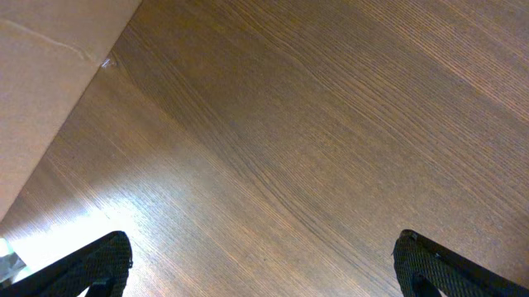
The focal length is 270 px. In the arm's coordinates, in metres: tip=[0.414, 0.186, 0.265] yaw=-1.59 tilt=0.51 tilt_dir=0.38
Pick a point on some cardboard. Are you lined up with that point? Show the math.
Cardboard: pixel (59, 33)
Where the gripper would land: (308, 176)
Error right in the picture ≈ -0.331 m
Error up in the picture ≈ 0.193 m
Picture right, in the arm's axes = (cos(yaw), sin(yaw)) = (cos(-1.59), sin(-1.59)) = (-0.019, -1.000)
Picture up, in the arm's axes = (-sin(yaw), cos(yaw)) = (1.000, -0.019)
Move = error right × picture right + error up × picture up = -0.331 × (-0.019, -1.000) + 0.193 × (1.000, -0.019) = (0.199, 0.327) m
New position = tip + move = (0.414, 0.186) + (0.199, 0.327) = (0.613, 0.513) m
Distance to move = √(0.199² + 0.327²) = 0.383 m
Lined up (within 0.02 m)? 0.383 ≥ 0.02, so no
